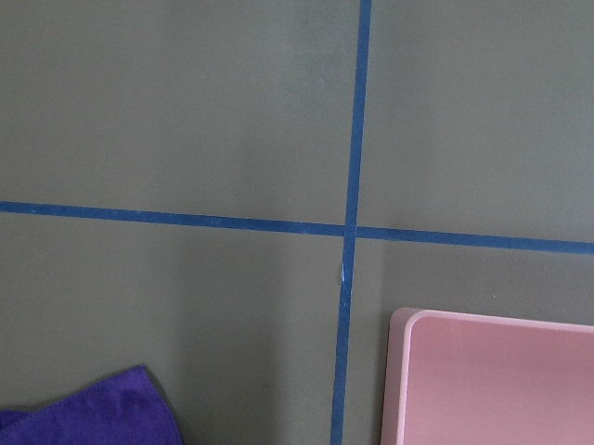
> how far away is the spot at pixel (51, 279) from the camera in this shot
39.0 cm.
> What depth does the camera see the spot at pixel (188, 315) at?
38.2 cm.
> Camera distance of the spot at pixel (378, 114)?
39.0 cm.
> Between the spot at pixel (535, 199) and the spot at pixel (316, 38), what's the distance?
24.4 cm.
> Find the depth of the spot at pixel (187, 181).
39.2 cm.
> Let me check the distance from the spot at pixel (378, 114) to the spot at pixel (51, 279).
33.3 cm.
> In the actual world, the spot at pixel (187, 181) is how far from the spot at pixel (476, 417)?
32.3 cm.
